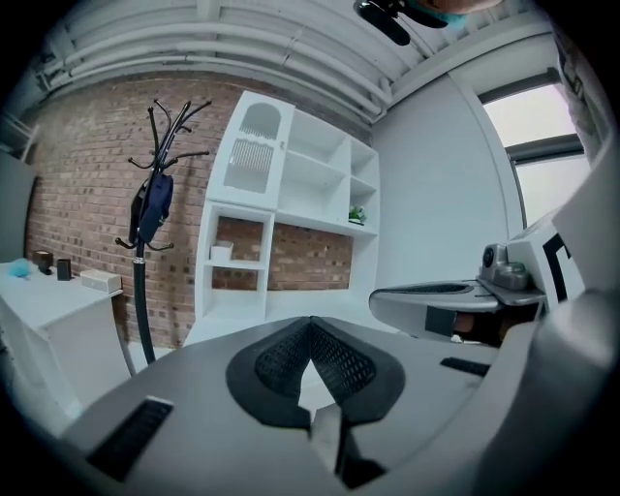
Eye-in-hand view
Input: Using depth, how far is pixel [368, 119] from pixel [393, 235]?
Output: 128.1 centimetres
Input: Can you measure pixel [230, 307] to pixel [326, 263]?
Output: 74.1 centimetres
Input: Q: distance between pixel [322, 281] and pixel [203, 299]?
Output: 80.8 centimetres
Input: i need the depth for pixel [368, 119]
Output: 123.6 centimetres
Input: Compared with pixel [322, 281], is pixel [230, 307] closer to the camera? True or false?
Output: true
